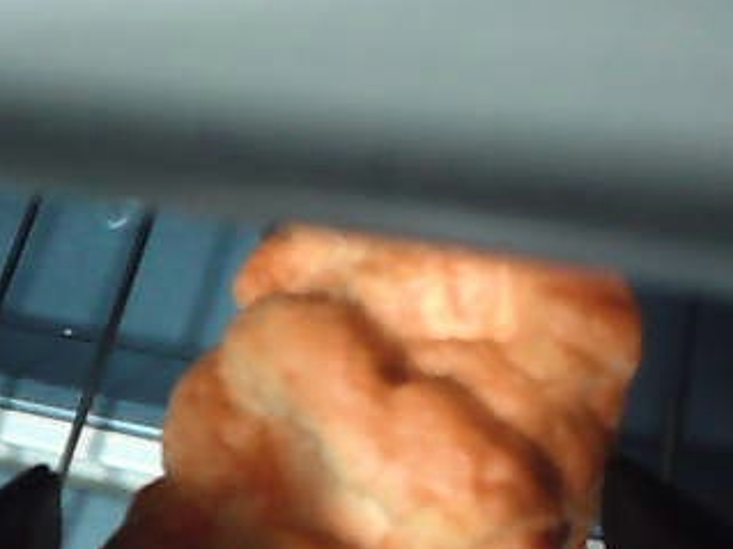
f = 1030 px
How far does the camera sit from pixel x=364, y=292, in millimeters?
105

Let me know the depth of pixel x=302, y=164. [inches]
2.6

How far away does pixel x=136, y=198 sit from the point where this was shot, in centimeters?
7.7

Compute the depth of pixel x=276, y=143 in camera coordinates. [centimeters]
6.6

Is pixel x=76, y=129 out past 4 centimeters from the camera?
yes

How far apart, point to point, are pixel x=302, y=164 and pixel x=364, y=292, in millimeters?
39

